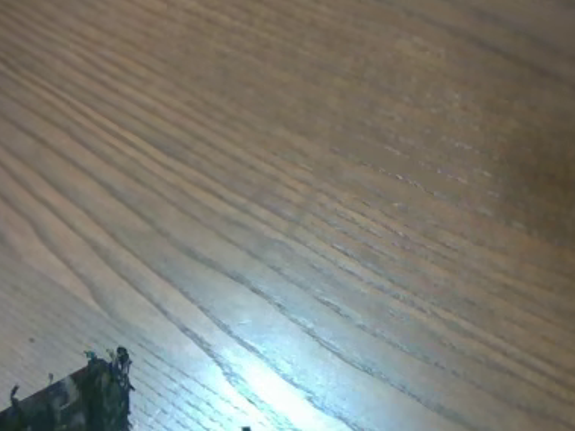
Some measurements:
sensor-to-pixel column 442, row 412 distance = 20.2 cm
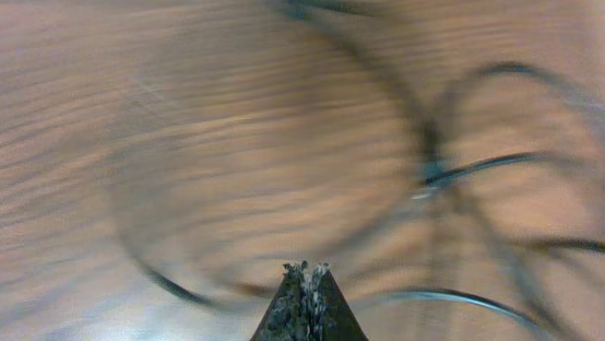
sensor-to-pixel column 94, row 60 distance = 18.9 cm
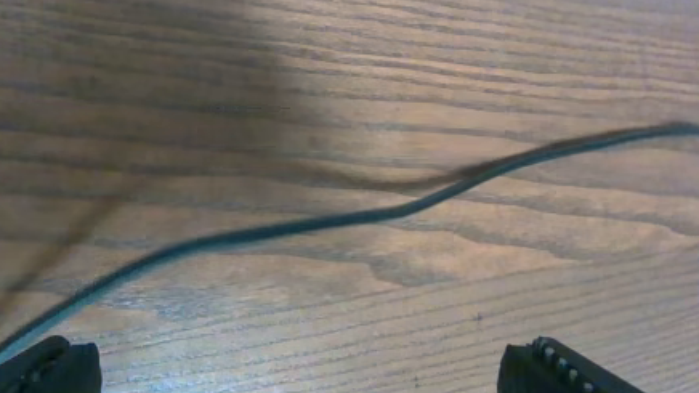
sensor-to-pixel column 661, row 5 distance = 30.7 cm
